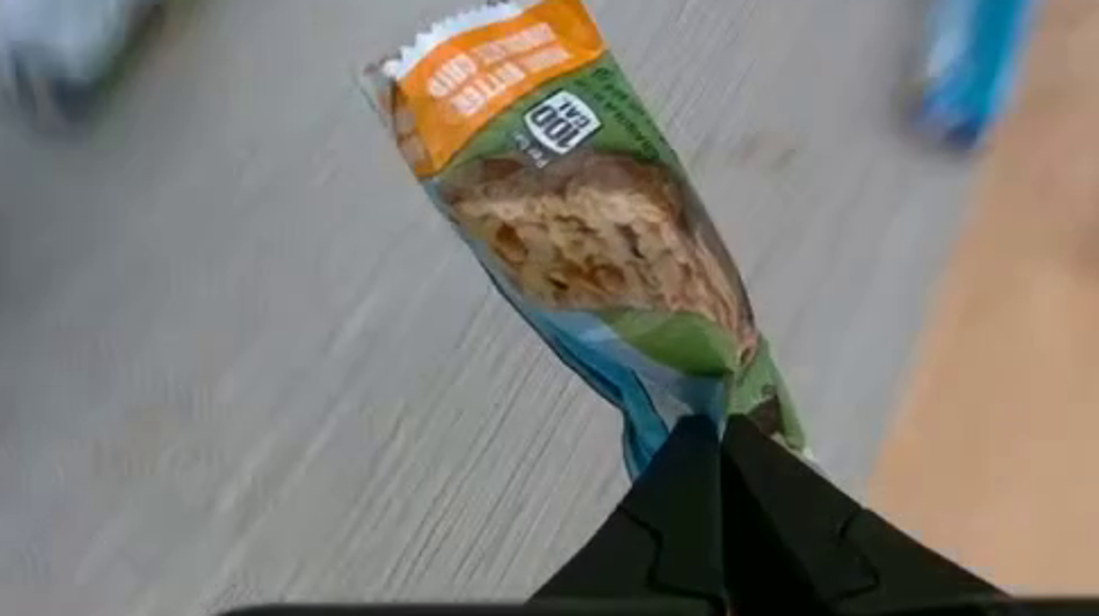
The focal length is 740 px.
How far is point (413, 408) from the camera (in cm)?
22.6
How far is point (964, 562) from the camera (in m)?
0.238
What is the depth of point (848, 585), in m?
0.060
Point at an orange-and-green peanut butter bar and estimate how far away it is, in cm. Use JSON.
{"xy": [576, 216], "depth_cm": 10.0}
